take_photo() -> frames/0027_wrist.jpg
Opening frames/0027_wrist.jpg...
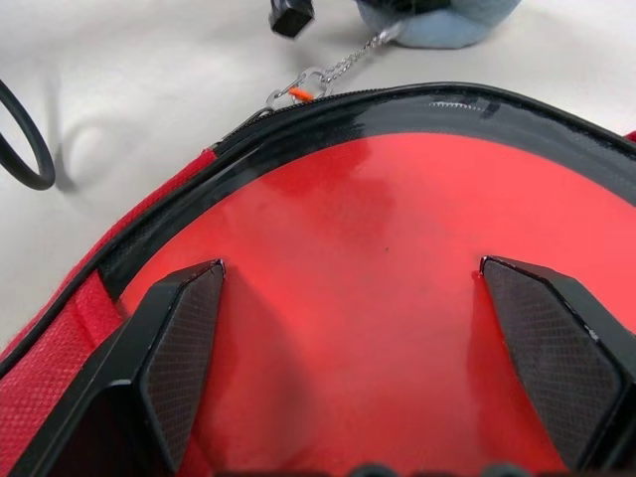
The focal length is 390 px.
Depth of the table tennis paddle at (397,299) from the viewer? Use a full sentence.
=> The camera sees the table tennis paddle at (397,299) at a depth of 4.0in.
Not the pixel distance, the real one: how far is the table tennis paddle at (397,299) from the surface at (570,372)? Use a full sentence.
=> Measured point to point, the table tennis paddle at (397,299) and the surface at (570,372) are 1.7in apart.
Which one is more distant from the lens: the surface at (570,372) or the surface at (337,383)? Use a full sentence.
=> In this photo, of the surface at (570,372) and the surface at (337,383), the more distant one is the surface at (337,383).
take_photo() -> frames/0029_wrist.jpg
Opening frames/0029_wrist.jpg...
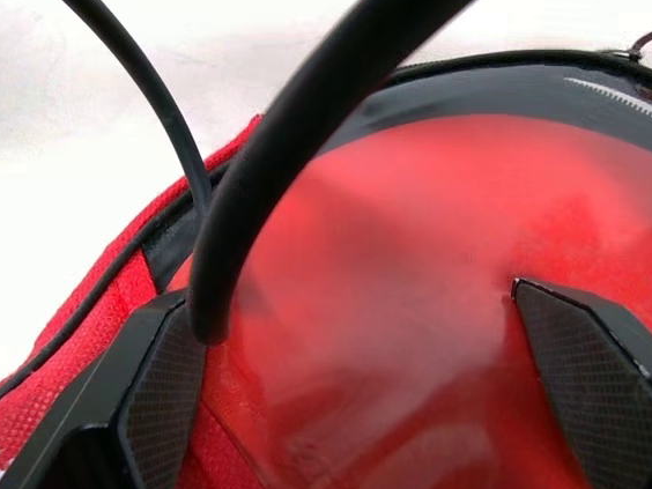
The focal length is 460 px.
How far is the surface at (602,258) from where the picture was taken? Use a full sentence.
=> The surface at (602,258) has a depth from the camera of 4.3in.
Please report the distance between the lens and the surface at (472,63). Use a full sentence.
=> The surface at (472,63) appears at a camera distance of 5.6in.
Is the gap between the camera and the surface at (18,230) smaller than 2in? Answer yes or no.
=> no
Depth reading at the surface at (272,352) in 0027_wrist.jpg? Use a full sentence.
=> Measured from the camera, the surface at (272,352) in 0027_wrist.jpg is 3.8in away.
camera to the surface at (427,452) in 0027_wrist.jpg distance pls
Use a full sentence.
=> Seen from the camera, the surface at (427,452) in 0027_wrist.jpg lies at a depth of 3.3in.
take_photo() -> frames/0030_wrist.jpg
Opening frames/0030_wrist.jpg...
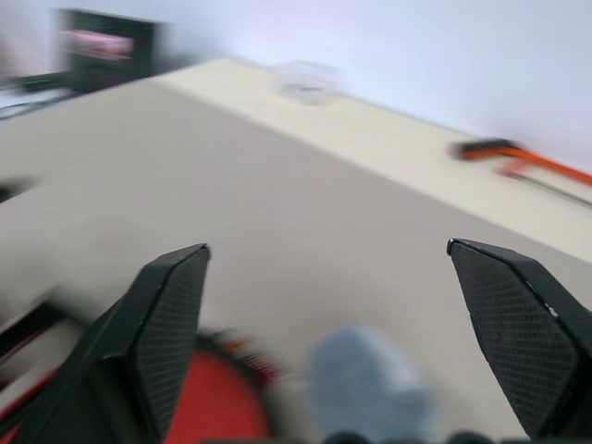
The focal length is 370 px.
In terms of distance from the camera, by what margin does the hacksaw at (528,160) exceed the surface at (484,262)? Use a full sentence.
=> Along the viewing axis, the hacksaw at (528,160) lies beyond the surface at (484,262) by 18.1in.
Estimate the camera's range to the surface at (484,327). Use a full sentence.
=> The camera sees the surface at (484,327) at a depth of 3.4in.
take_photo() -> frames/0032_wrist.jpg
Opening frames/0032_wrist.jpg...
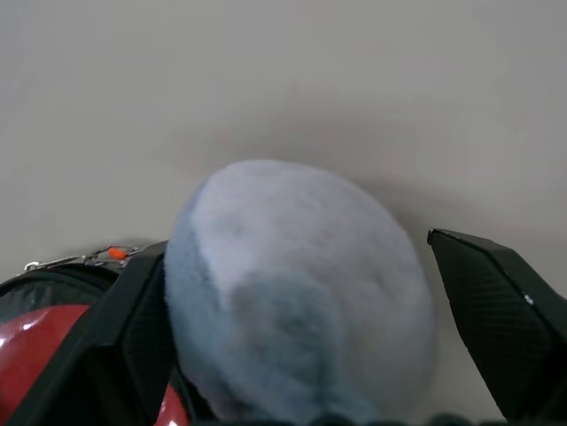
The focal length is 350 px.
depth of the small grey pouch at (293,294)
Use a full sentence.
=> The small grey pouch at (293,294) lies at roughly 2.5in from the camera.
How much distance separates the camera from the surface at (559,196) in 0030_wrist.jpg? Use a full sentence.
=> The range from the camera to the surface at (559,196) in 0030_wrist.jpg is 19.3in.
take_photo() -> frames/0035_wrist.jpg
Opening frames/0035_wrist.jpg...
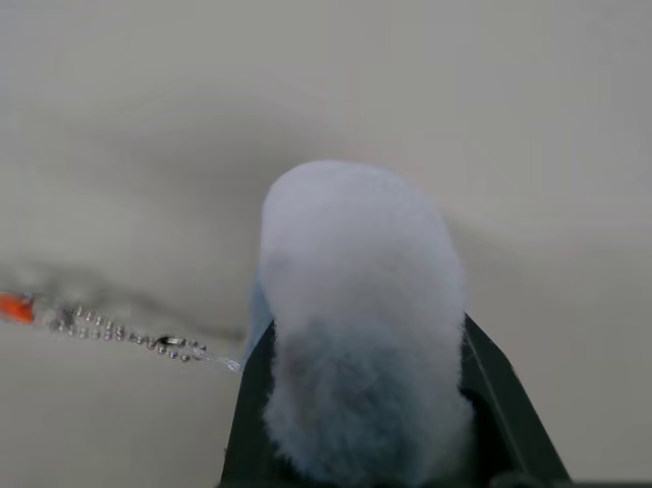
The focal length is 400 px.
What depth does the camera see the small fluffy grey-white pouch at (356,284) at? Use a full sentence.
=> The small fluffy grey-white pouch at (356,284) has a depth from the camera of 2.6in.
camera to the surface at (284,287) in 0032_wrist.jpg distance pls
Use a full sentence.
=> The camera is separated from the surface at (284,287) in 0032_wrist.jpg by 2.5in.
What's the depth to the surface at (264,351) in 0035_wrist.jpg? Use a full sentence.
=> Along the camera's viewing axis, the surface at (264,351) in 0035_wrist.jpg is 2.6in out.
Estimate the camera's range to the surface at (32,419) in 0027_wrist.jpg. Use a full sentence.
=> The picture puts the surface at (32,419) in 0027_wrist.jpg at a depth of 3.1in.
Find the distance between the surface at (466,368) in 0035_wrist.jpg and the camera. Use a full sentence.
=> In camera coordinates, the surface at (466,368) in 0035_wrist.jpg has a depth of 2.5in.
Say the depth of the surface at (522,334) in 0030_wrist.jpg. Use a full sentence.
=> The surface at (522,334) in 0030_wrist.jpg lies at roughly 2.8in from the camera.
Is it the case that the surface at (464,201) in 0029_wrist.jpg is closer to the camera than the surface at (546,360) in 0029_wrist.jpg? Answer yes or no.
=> no
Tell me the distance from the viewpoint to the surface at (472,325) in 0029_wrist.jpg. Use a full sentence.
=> Relative to the camera, the surface at (472,325) in 0029_wrist.jpg sits at a depth of 4.0in.
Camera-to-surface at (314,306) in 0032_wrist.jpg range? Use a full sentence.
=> The distance between the lens and the surface at (314,306) in 0032_wrist.jpg is 2.5in.
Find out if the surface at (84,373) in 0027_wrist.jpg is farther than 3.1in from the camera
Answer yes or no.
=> no
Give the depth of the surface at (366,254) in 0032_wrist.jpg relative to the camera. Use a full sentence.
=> The range from the camera to the surface at (366,254) in 0032_wrist.jpg is 2.9in.
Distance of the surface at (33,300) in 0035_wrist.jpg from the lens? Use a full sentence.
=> The surface at (33,300) in 0035_wrist.jpg is at a depth of 5.9in.
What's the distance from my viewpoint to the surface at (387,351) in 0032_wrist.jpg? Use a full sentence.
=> The surface at (387,351) in 0032_wrist.jpg is at a depth of 2.7in.
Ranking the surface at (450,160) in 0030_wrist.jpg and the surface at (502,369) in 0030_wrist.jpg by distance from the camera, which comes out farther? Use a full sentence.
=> Of the surface at (450,160) in 0030_wrist.jpg and the surface at (502,369) in 0030_wrist.jpg, the one with the larger depth is the surface at (450,160) in 0030_wrist.jpg.
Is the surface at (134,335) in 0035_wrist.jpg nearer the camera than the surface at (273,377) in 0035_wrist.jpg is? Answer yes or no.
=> no
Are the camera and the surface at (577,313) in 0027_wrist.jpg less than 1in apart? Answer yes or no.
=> no
